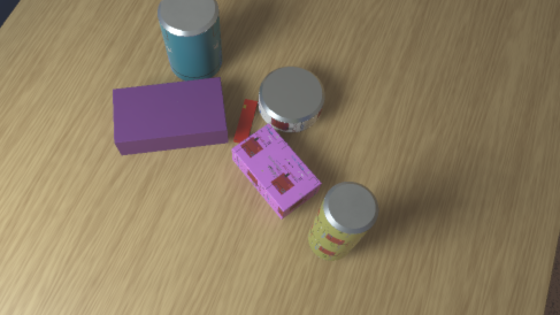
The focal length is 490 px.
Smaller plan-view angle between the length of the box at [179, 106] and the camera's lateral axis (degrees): 9
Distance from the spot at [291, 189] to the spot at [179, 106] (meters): 0.175
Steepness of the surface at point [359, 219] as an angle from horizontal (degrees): 0
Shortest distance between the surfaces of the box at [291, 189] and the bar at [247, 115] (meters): 0.006
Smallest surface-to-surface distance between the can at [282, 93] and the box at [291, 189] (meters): 0.011
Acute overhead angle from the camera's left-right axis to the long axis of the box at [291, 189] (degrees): 51
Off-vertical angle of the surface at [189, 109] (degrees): 90
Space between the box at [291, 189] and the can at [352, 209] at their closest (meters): 0.028
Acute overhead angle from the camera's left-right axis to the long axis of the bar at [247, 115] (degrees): 78
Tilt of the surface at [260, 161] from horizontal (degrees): 0
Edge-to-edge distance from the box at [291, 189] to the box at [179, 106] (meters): 0.022
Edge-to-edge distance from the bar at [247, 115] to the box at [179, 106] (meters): 0.007
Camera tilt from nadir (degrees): 24
